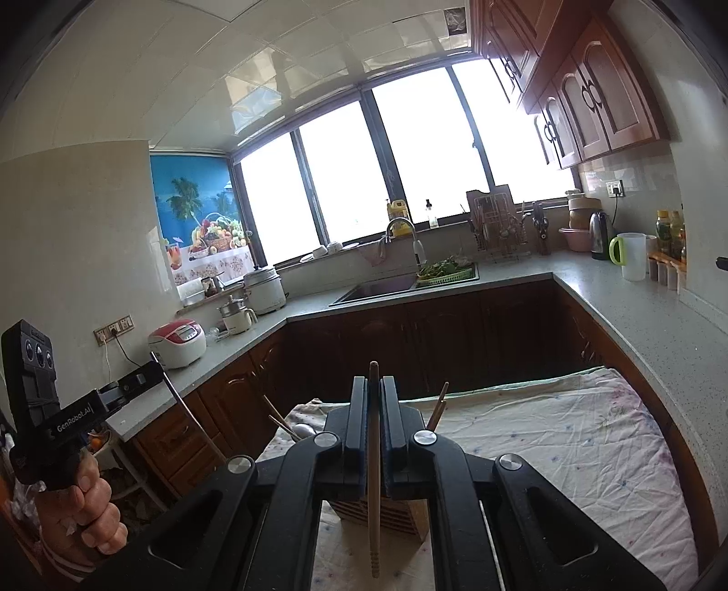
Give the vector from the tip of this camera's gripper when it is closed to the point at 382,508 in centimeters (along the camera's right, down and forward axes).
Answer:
(1.3, 19.6, 14.2)

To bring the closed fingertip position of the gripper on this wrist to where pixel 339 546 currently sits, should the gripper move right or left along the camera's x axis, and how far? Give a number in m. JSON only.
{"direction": "left", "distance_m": 0.045}

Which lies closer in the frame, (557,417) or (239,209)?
(557,417)

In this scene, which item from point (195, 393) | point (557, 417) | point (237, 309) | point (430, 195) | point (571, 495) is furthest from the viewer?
point (430, 195)

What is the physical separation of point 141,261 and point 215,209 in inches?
35.32

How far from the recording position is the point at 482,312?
1197 millimetres

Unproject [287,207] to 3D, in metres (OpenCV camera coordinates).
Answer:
(-0.693, -0.874, 2.160)

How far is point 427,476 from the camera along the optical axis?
0.068m

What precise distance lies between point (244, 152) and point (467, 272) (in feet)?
7.078

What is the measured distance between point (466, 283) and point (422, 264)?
45.0 cm

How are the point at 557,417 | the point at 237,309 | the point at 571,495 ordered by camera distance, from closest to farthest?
the point at 571,495, the point at 557,417, the point at 237,309

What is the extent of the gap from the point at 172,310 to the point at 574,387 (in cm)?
188.6

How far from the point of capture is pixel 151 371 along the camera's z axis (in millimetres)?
174

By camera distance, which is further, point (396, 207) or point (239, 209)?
point (239, 209)

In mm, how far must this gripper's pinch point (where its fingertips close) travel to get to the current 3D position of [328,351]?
1456

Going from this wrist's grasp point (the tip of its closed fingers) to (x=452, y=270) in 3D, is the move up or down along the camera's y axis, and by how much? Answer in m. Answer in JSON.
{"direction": "up", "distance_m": 0.244}

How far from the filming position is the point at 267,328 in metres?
1.460

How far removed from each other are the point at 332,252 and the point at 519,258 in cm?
126.1

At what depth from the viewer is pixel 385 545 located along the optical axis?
0.933 ft

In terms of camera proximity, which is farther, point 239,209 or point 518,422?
point 239,209

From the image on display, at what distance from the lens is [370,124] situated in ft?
5.620

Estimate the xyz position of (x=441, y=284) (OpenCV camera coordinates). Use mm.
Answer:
(337, -131, 1302)

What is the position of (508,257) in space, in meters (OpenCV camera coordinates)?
(0.776, -0.305, 1.415)

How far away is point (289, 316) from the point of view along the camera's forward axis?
159.1 cm

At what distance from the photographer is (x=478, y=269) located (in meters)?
1.371

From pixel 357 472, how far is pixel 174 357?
1399mm

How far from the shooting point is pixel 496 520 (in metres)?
0.054
